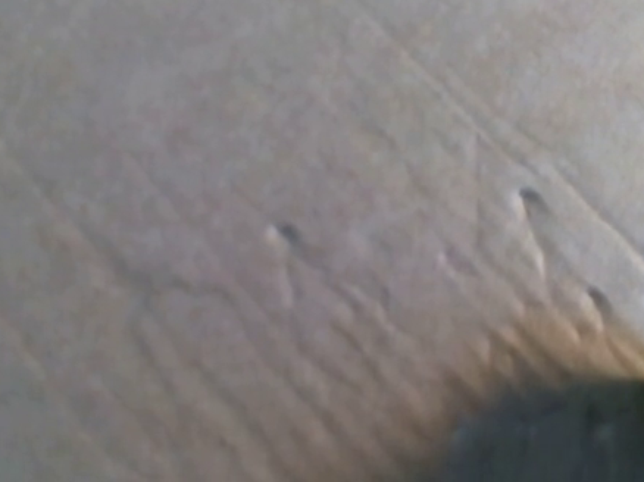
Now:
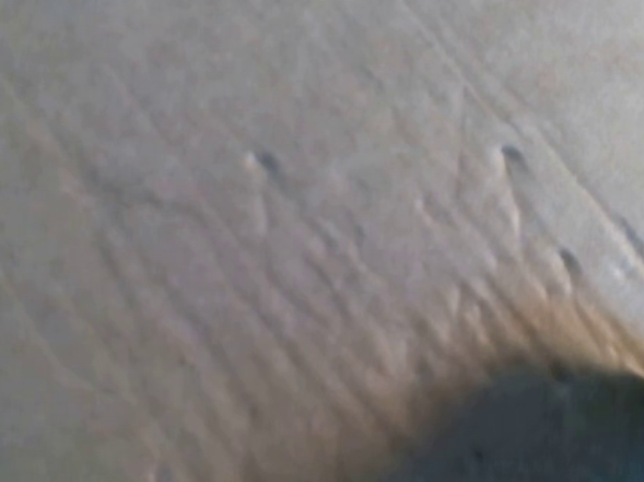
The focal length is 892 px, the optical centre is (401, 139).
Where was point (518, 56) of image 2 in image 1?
[528, 96]
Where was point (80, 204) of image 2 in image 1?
[111, 297]
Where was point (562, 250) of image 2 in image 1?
[590, 289]
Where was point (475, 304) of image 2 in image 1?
[507, 354]
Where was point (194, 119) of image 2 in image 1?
[214, 199]
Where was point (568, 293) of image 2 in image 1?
[600, 331]
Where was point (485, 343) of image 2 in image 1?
[520, 392]
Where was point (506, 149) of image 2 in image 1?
[524, 191]
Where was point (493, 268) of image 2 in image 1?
[521, 314]
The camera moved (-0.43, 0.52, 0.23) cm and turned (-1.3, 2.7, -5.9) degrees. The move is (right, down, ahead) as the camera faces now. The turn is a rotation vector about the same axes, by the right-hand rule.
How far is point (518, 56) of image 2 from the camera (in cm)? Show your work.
Match in image 1: (528, 96)
Lens distortion: small
Without the rotation = (528, 96) rotated by (1.3, -2.7, 5.9) degrees = (490, 87)
Parallax in y = 87 - 56 = 31 px
Pixels from centre = 87 - 139 = -52 px
Depth = (focal length * move down - pixels from centre * move ahead) / parallax = (892 * 0.52 - (-52) * 0.23) / 31 = (463.84 - (-11.96)) / 31 = 475.8 / 31 = 15.3 cm
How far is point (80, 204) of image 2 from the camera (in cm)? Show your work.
Match in image 1: (111, 297)
Lens distortion: small
Without the rotation = (111, 297) rotated by (1.3, -2.7, 5.9) degrees = (51, 246)
Parallax in y = 246 - 204 = 42 px
Pixels from centre = 246 - 139 = 107 px
Depth = (focal length * move down - pixels from centre * move ahead) / parallax = (892 * 0.52 - 107 * 0.23) / 42 = (463.84 - 24.61) / 42 = 439.23 / 42 = 10.5 cm
